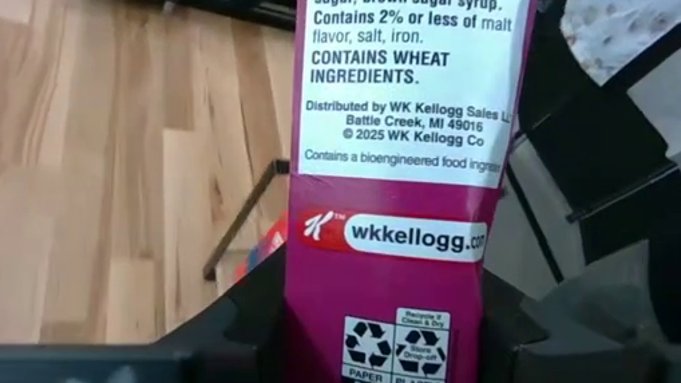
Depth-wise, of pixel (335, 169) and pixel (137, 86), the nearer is pixel (335, 169).
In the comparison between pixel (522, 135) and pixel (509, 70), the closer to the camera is pixel (509, 70).
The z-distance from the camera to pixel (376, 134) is 72 millimetres.
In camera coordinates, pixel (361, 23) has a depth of 72 millimetres.
